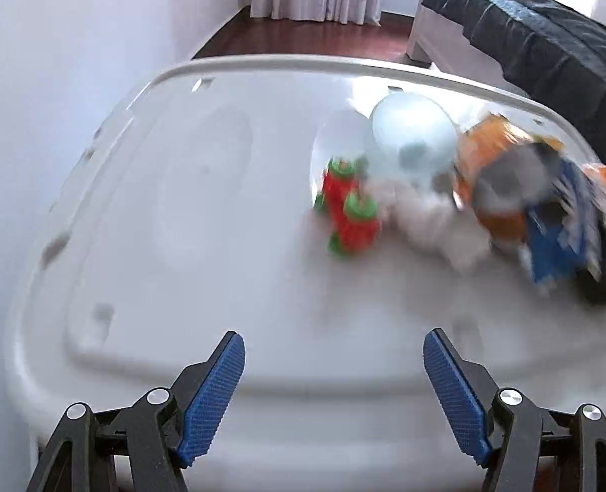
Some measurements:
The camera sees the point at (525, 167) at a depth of 5 inches.
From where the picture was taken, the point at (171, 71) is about 13 inches away.
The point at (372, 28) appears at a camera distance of 63 inches.
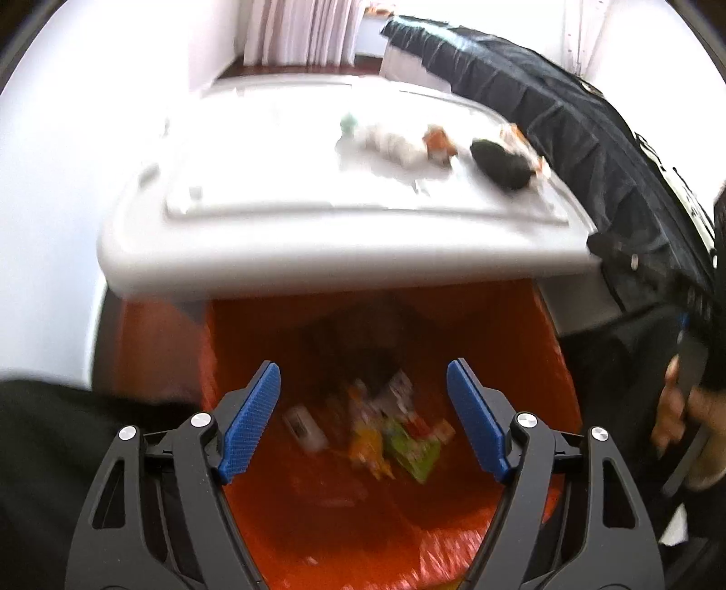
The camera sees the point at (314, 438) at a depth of 16 inches.
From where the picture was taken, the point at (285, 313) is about 11 inches away.
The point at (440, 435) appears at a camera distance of 17 inches.
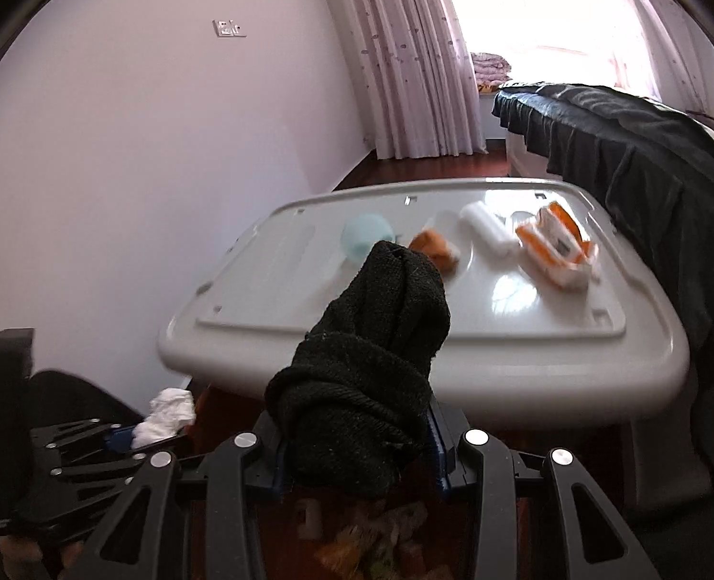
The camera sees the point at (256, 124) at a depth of 36 inches.
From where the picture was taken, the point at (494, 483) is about 2 inches away.
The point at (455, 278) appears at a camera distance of 12 inches.
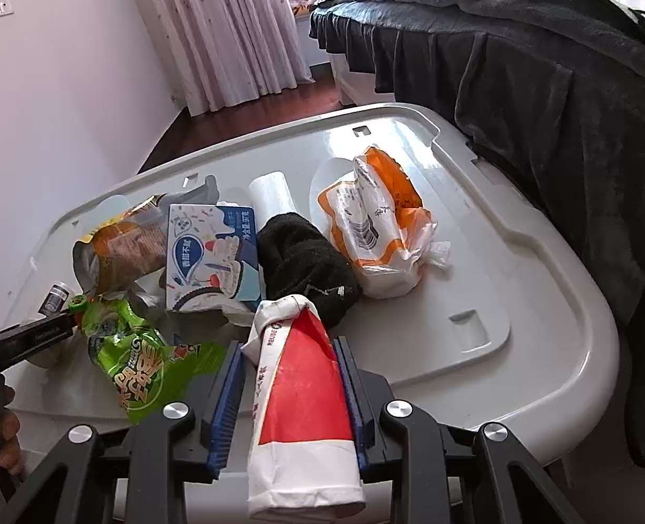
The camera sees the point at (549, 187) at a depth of 9 inches.
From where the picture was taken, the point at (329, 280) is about 7 inches away.
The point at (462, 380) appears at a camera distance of 6 inches.
